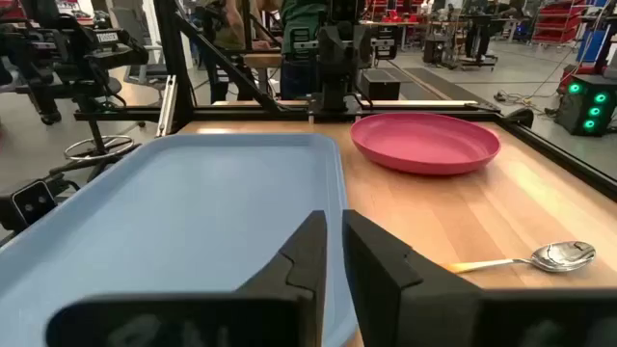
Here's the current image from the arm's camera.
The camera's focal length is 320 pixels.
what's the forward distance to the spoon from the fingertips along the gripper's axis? roughly 174 mm
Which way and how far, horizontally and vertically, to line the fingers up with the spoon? right by 249 mm, then down by 138 mm
